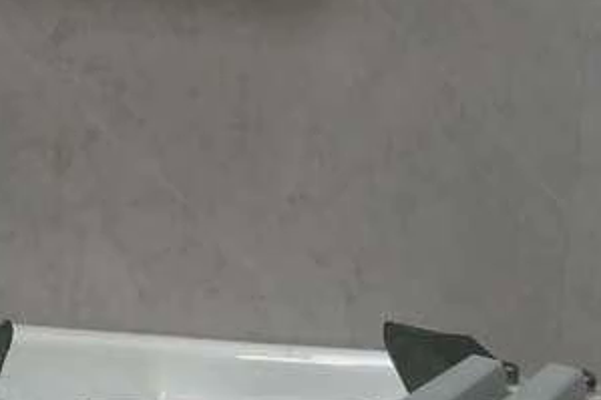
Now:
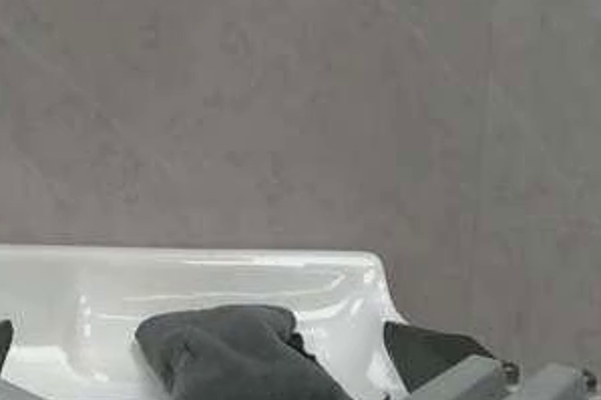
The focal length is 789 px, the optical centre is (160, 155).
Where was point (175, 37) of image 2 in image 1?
[262, 136]
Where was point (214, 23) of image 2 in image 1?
[300, 123]
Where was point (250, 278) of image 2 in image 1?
[327, 377]
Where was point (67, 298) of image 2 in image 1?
[146, 388]
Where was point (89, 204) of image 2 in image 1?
[171, 294]
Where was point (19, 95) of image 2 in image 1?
[108, 186]
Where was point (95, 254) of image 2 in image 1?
[175, 345]
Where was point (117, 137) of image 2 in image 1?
[201, 231]
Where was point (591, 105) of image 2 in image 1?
out of view
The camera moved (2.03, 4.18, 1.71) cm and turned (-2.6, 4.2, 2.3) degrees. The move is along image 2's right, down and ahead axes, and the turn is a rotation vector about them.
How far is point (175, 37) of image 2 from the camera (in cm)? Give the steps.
Same point in image 1: (262, 136)
Lens distortion: small
Corrected for the turn = (262, 136) rotated by (2.6, -4.2, -2.3) degrees = (202, 97)
Disparity in y = 97 - 37 = 60 px
Pixels from centre = 97 - 155 = -58 px
Depth = (focal length * move down - pixels from centre * move ahead) / disparity = (789 * 4.18 - (-58) * 1.71) / 60 = (3298.02 - (-99.18)) / 60 = 3397.2 / 60 = 56.6 cm
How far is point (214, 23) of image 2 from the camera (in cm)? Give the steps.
Same point in image 1: (300, 123)
Lens distortion: small
Corrected for the turn = (300, 123) rotated by (2.6, -4.2, -2.3) degrees = (239, 83)
Disparity in y = 83 - 23 = 60 px
Pixels from centre = 83 - 155 = -72 px
Depth = (focal length * move down - pixels from centre * move ahead) / disparity = (789 * 4.18 - (-72) * 1.71) / 60 = (3298.02 - (-123.12)) / 60 = 3421.14 / 60 = 57.0 cm
